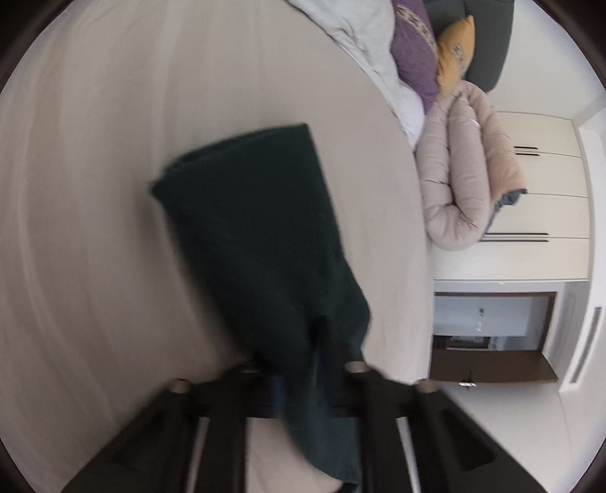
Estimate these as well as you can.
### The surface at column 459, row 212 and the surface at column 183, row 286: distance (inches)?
Looks like 33.7 inches.

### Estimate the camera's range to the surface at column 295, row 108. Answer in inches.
The camera is 5.7 inches from the surface at column 295, row 108.

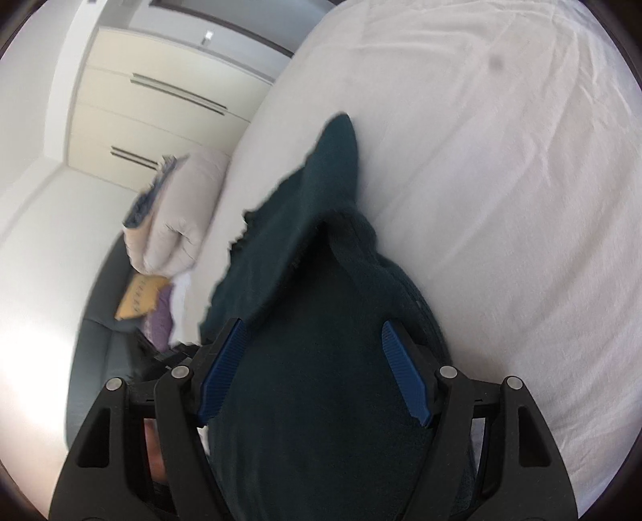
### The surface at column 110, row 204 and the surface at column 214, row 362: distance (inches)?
Looks like 132.1 inches.

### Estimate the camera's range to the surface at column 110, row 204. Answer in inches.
The camera is 88.0 inches from the surface at column 110, row 204.

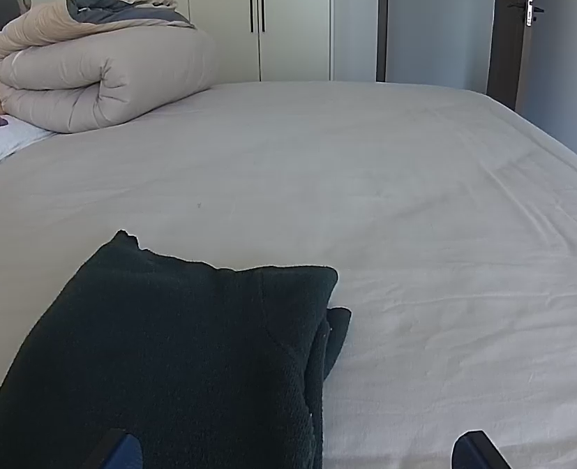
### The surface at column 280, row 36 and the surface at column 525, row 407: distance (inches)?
Looks like 105.1 inches.

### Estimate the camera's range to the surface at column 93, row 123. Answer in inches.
The camera is 50.9 inches from the surface at column 93, row 123.

